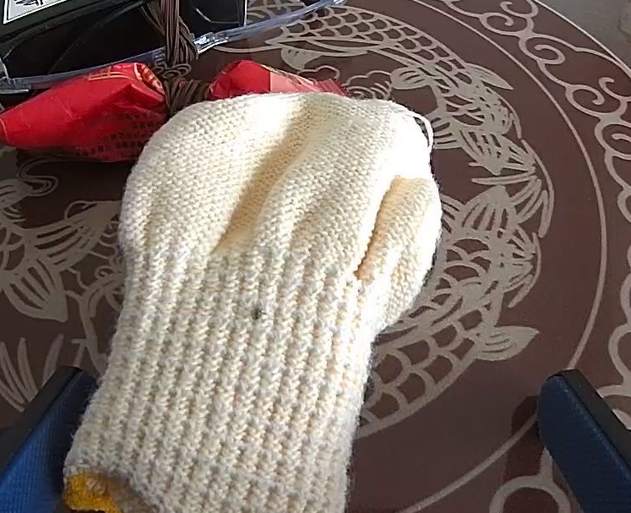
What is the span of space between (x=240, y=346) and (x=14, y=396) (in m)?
0.074

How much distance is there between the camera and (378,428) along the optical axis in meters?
0.115

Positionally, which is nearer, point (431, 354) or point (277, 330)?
point (277, 330)

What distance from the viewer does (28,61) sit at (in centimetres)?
16.0

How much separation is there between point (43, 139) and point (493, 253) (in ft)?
0.437

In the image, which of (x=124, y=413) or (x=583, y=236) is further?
(x=583, y=236)

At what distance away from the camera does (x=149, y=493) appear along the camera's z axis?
77 millimetres

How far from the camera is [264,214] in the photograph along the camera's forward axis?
97 mm

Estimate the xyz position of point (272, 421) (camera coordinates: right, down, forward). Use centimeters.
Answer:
(-0.7, 2.7, 8.3)

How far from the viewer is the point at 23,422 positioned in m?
0.085

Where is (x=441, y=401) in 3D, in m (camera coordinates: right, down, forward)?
(0.030, 0.035, 0.118)

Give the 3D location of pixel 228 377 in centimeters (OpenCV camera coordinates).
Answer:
(-1.4, 2.0, 8.4)

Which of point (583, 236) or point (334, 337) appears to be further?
point (583, 236)

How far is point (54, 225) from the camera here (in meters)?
0.144

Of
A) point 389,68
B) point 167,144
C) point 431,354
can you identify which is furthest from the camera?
point 389,68

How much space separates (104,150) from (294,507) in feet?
0.377

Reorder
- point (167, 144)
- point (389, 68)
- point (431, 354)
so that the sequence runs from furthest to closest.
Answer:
1. point (389, 68)
2. point (431, 354)
3. point (167, 144)

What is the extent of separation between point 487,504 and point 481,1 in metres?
0.209

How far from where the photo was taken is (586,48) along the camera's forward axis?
7.74 inches

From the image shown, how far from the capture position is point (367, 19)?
0.201m

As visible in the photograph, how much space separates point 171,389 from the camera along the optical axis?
8.3 cm

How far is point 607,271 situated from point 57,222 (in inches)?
6.49

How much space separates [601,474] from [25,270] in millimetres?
152
